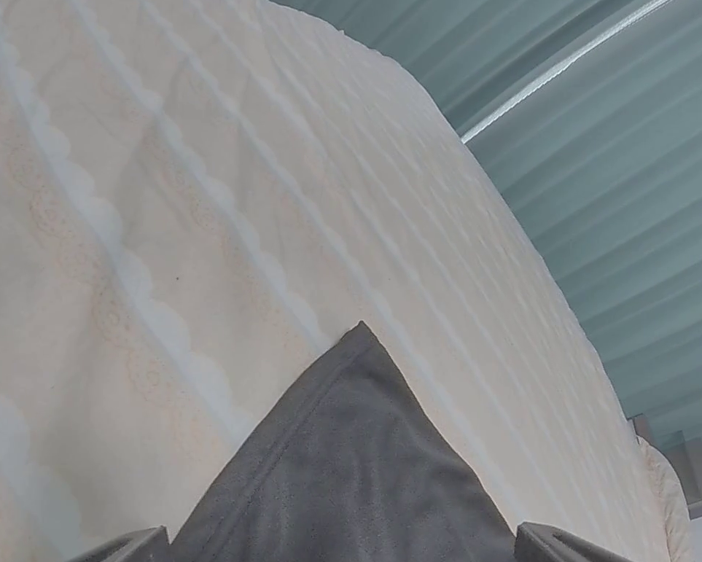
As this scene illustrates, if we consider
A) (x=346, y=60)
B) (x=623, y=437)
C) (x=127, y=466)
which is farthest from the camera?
(x=623, y=437)

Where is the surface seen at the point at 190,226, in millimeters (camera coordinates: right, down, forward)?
(-83, -30, 191)

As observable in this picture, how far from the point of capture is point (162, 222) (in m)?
0.179

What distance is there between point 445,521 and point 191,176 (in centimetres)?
25.4

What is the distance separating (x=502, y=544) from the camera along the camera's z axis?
221 millimetres

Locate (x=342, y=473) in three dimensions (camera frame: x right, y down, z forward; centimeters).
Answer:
(-0.4, 9.3, 16.8)

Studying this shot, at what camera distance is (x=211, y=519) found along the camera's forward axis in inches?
4.46

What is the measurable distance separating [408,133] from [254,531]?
2.095ft

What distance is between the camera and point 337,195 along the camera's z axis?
0.325 metres

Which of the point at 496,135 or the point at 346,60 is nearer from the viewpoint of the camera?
the point at 346,60

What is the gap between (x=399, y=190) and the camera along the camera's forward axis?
44.5 cm

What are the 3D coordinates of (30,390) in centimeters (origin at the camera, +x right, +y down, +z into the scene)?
(-10.8, 3.2, 9.9)

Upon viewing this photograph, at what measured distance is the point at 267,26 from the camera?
45.8cm

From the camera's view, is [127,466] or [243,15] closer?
[127,466]

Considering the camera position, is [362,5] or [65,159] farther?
[362,5]

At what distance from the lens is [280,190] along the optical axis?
268mm

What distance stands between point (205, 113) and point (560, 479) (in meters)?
0.520

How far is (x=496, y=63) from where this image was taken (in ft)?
4.075

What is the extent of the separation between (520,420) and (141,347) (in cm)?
37.1

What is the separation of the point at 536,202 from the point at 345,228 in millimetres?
1265

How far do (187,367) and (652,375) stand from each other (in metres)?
1.815

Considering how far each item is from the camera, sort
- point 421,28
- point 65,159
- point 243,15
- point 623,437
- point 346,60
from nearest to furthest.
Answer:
point 65,159 < point 243,15 < point 346,60 < point 623,437 < point 421,28

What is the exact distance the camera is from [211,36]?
335mm
